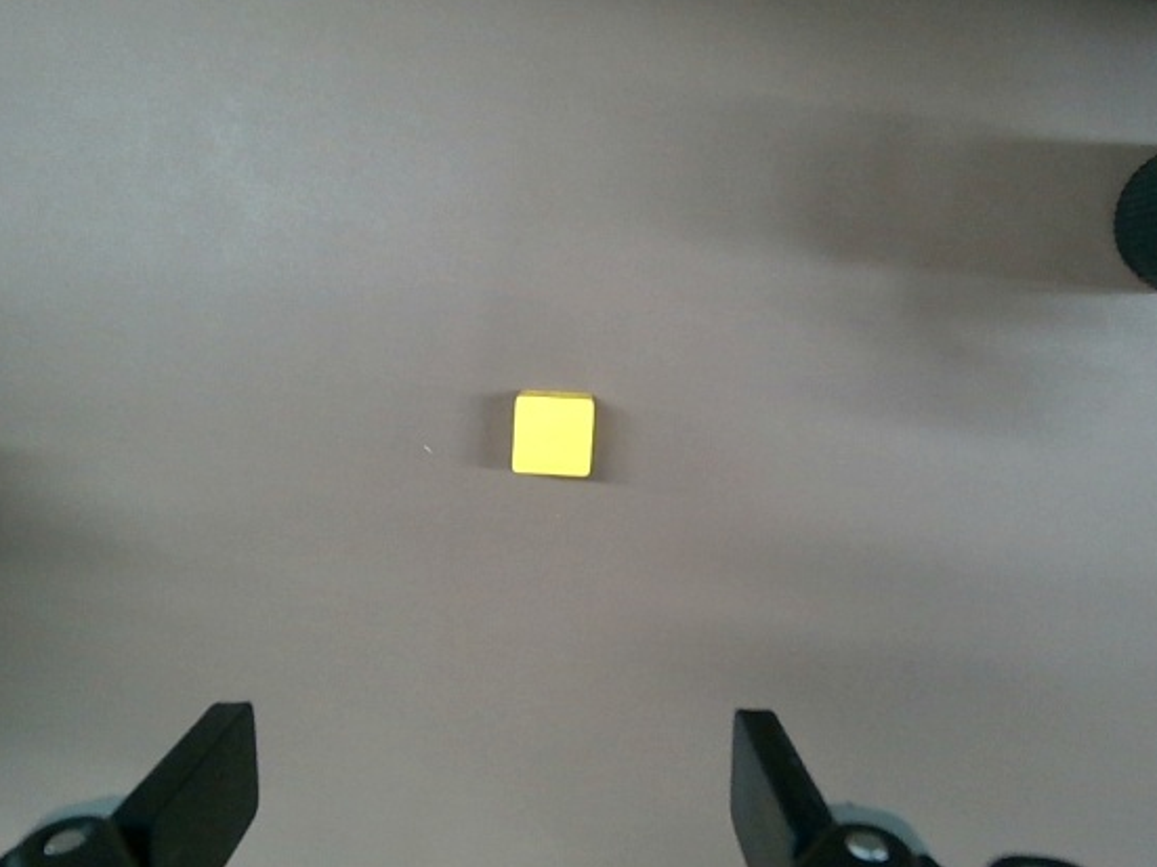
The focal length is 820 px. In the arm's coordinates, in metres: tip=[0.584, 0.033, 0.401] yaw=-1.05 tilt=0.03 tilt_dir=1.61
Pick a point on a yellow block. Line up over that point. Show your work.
Yellow block: at (553, 420)
Spot straight below the gripper: (550, 471)
Gap right in the image ≈ 0.002 m
Gap up in the image ≈ 0.032 m
Image right, in the arm's axes = (cos(yaw), sin(yaw)) = (cos(-1.05), sin(-1.05)) = (0.498, -0.867)
Image up, in the arm's axes = (-sin(yaw), cos(yaw)) = (0.867, 0.498)
Move = gap right × image right + gap up × image up = 0.002 × (0.498, -0.867) + 0.032 × (0.867, 0.498) = (0.029, 0.014) m
New position = tip + move = (0.584, 0.033) + (0.029, 0.014) = (0.613, 0.047) m
Length of the move = √(0.029² + 0.014²) = 0.032 m
Lined up before moving (within 0.02 m)? 0.032 ≥ 0.02, so no
